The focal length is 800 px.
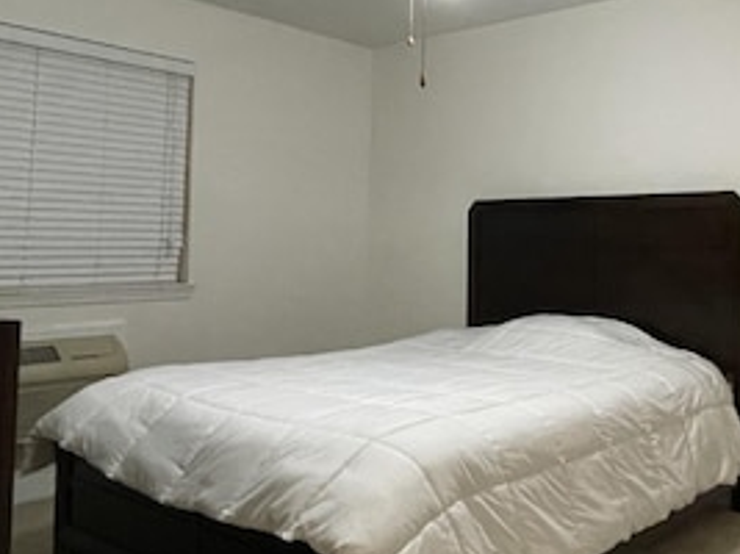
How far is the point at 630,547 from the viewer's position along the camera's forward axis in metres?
2.72

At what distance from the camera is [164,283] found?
14.1 feet

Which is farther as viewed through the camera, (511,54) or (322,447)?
(511,54)

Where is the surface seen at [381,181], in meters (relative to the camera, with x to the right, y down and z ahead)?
(0.10, -0.61, 5.07)

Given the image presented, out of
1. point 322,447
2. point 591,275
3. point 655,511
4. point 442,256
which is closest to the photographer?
point 322,447

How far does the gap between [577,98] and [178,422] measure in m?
2.59

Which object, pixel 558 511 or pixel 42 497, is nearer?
pixel 558 511

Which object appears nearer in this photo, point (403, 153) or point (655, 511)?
point (655, 511)

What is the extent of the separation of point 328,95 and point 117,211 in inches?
56.2

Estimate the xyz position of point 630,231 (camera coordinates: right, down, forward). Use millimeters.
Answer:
(1248, -218, 3631)

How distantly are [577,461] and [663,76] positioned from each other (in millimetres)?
2111

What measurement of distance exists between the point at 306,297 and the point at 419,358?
60.4 inches

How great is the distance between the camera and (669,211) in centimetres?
347

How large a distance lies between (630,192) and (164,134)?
236 cm

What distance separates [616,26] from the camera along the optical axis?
3.80 metres

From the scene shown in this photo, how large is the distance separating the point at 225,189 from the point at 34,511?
1720mm

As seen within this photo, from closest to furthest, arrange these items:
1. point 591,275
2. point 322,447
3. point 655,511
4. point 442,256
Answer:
point 322,447
point 655,511
point 591,275
point 442,256

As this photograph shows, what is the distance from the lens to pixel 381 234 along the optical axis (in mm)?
5075

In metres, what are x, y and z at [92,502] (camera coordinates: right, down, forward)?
(-0.83, 0.69, 2.78)

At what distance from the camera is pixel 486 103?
4.43 metres

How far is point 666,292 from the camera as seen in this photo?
3487 millimetres

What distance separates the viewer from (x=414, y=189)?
4.87 m

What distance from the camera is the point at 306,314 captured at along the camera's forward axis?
16.0 feet
